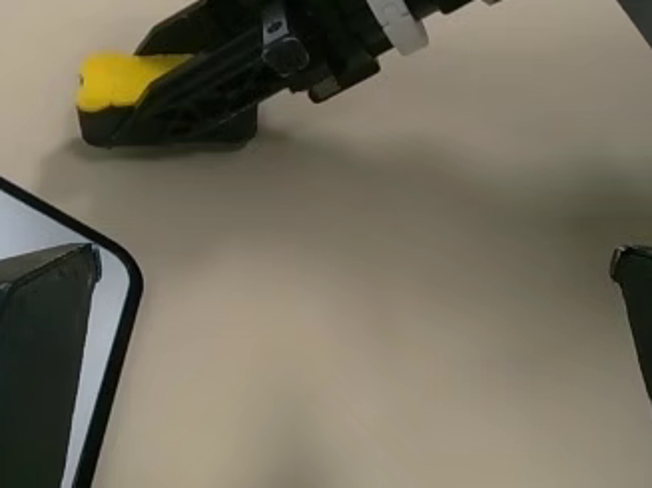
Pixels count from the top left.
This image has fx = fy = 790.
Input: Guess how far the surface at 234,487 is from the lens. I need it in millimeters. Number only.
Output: 200
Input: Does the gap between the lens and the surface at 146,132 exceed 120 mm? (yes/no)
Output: yes
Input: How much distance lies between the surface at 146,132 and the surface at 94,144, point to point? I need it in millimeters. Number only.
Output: 26
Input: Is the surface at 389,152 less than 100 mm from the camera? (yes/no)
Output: no
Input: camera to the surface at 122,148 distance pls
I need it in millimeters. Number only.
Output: 313
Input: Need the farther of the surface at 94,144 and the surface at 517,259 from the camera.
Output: surface at 94,144
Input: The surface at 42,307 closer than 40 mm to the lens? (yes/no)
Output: no
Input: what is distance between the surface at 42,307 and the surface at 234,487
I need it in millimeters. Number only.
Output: 130
